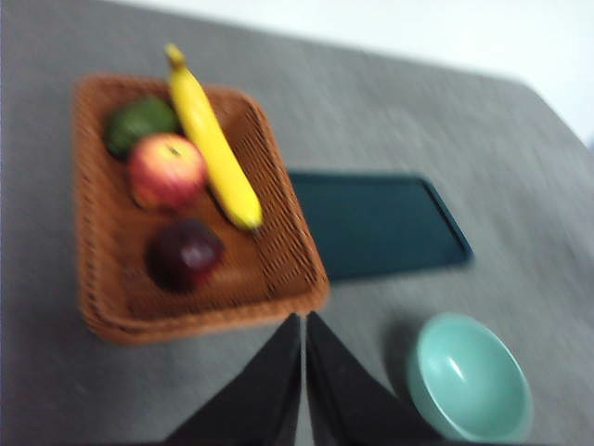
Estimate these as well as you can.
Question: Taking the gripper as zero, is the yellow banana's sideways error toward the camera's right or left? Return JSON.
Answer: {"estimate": "left"}

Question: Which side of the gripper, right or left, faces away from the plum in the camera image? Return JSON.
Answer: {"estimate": "right"}

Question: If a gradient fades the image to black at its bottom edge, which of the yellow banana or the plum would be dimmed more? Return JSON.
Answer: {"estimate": "the plum"}

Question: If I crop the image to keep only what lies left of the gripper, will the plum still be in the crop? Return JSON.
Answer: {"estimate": "yes"}

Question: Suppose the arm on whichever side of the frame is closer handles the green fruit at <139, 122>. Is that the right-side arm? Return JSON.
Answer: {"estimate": "no"}

